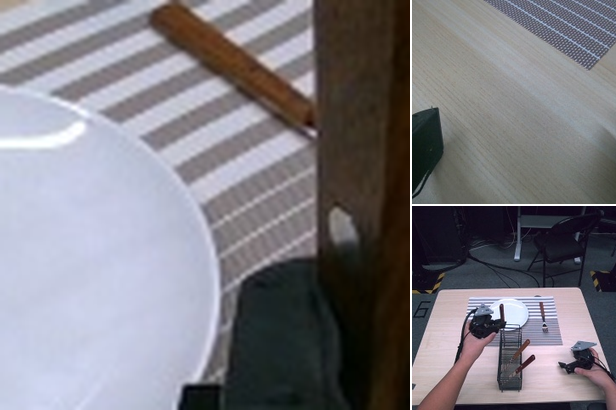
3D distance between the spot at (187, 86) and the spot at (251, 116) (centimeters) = 3.2
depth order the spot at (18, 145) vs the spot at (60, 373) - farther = spot at (18, 145)
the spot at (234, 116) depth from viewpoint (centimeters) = 39.8
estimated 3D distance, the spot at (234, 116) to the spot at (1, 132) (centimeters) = 9.6
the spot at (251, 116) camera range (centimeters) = 39.9
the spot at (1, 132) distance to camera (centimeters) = 36.8
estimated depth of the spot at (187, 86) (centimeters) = 41.0
